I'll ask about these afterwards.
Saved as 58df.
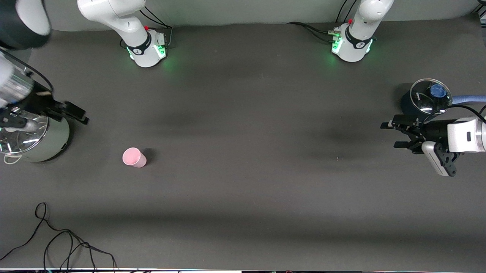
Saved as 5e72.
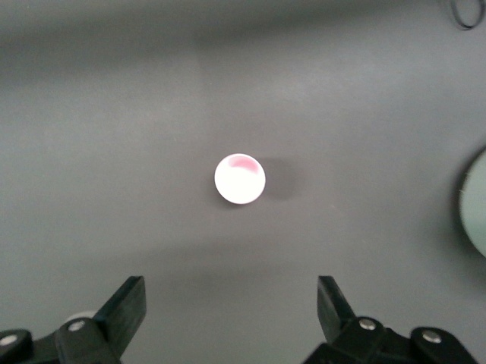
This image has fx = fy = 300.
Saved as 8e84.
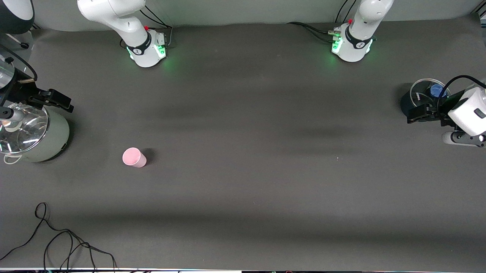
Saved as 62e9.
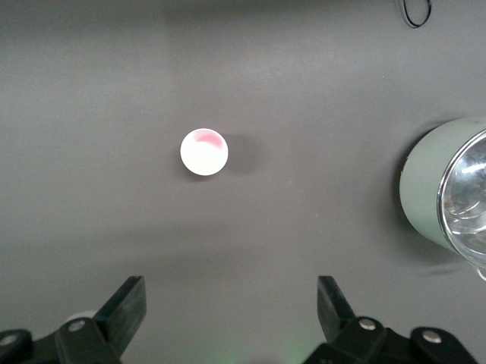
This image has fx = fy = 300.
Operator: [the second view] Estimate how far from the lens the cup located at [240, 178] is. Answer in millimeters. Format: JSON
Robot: {"answer_mm": 500}
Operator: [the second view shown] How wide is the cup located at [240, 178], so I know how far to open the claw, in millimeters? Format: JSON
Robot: {"answer_mm": 83}
